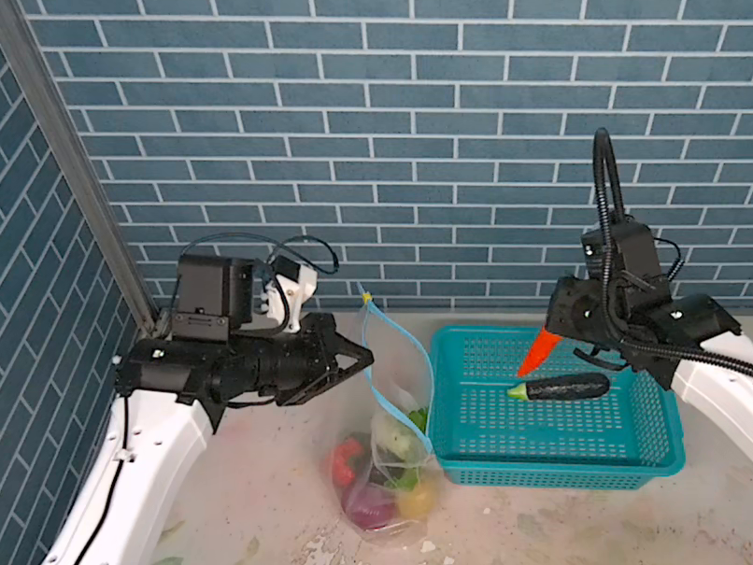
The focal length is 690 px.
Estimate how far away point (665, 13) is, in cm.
87.1
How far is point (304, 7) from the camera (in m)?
0.866
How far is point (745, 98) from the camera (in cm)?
96.0
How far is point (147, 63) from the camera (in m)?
0.923
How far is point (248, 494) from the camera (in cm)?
99.6
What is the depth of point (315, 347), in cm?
66.7
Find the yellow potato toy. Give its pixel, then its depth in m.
(420, 498), 0.912 m
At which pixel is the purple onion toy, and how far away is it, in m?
(370, 506), 0.918 m
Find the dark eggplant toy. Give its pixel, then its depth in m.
(538, 391), 1.084 m
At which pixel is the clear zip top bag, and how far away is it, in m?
(394, 484), 0.838 m
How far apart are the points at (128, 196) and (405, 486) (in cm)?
65.7
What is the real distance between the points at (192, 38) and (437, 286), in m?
0.536
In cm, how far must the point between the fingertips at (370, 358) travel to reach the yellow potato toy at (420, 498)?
24.0
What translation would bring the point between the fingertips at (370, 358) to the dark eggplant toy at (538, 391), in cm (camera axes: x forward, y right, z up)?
32.0, 22.8, -4.6
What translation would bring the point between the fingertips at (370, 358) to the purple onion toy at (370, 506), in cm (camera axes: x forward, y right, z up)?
15.4, -1.8, -19.5
